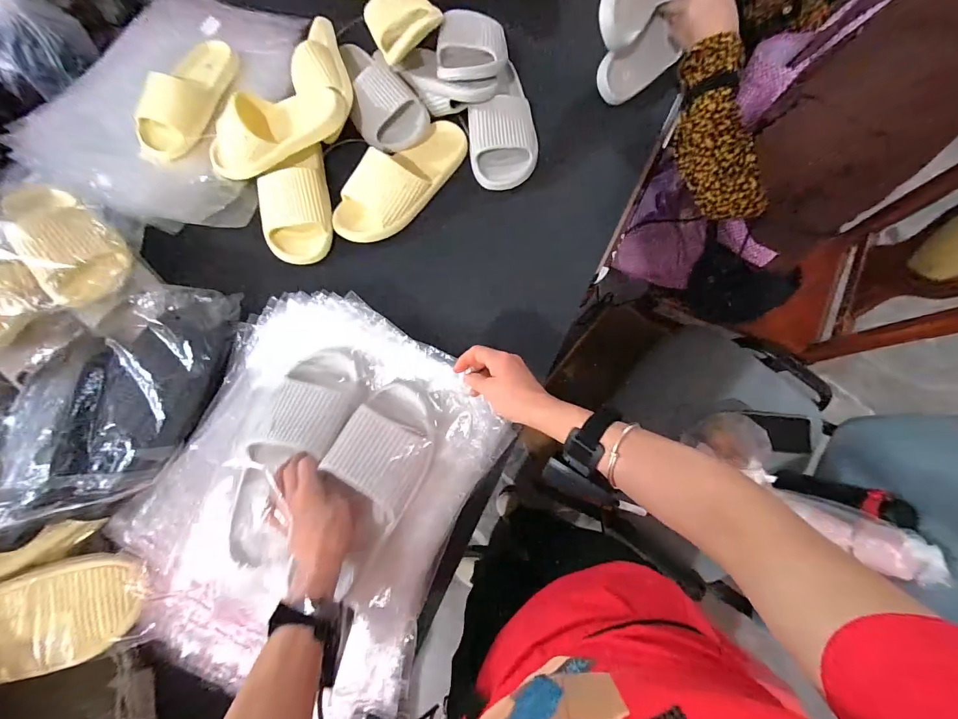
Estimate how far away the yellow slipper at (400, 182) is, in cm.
63.5
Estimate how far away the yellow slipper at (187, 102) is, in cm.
65.4
